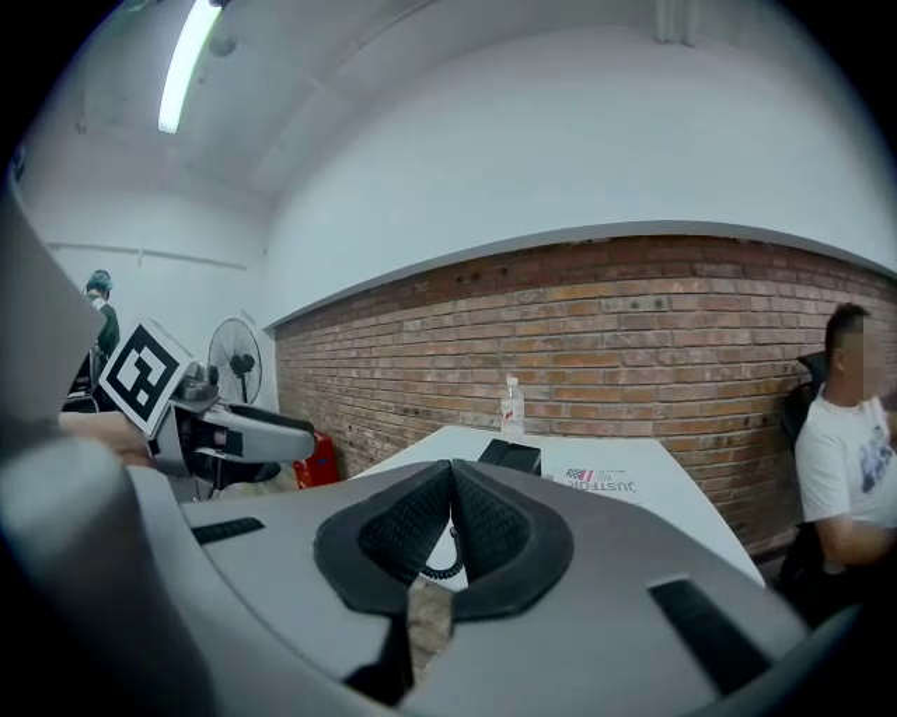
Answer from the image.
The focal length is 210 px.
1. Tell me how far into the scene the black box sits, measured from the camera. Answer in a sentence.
It's about 40.2 cm away.
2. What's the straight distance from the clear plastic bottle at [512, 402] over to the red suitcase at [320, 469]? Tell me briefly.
About 137.2 cm.
